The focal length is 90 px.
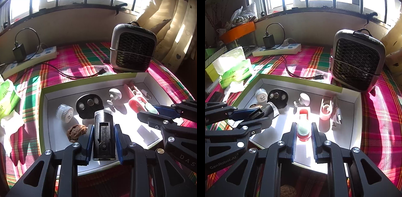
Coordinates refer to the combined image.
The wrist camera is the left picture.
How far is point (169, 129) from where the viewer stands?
0.074 metres

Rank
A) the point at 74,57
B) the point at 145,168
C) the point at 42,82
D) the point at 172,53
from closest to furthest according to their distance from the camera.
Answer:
the point at 145,168 < the point at 42,82 < the point at 74,57 < the point at 172,53

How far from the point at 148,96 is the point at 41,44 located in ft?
1.378

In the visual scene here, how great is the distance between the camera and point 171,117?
0.345 ft

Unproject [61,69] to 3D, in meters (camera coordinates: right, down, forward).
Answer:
(-0.105, -0.084, 0.245)

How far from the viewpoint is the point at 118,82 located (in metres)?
0.201

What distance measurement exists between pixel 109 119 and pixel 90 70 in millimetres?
172

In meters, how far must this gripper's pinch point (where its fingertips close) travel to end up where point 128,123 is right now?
0.054

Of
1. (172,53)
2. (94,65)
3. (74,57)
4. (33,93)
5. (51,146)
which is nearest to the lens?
(51,146)

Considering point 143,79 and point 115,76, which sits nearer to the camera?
point 115,76

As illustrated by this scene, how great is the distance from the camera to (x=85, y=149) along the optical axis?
0.072m

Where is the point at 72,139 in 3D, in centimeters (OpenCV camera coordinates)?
(-3.5, 5.3, 11.2)

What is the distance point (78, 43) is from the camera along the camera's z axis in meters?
0.402

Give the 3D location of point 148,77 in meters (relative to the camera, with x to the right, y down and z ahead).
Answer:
(0.124, -0.054, 0.205)

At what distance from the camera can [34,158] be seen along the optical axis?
0.103 metres

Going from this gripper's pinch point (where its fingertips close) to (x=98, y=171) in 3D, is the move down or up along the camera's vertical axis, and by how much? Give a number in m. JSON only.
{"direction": "down", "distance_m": 0.040}

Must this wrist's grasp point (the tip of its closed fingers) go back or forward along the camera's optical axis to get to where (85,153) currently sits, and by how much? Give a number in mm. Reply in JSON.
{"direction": "back", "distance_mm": 60}

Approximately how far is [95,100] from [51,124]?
8.8 centimetres

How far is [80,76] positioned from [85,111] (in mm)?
106

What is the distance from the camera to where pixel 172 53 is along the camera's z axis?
1.787 ft

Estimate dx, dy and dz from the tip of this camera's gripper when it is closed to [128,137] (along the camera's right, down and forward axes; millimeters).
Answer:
(25, 0, -39)

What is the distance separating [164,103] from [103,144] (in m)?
0.166

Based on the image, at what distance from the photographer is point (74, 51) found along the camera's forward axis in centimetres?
33.3

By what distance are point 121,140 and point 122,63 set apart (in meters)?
0.201

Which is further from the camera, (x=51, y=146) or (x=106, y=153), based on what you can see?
(x=51, y=146)

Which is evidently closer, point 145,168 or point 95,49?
point 145,168

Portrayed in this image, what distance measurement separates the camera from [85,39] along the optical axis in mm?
431
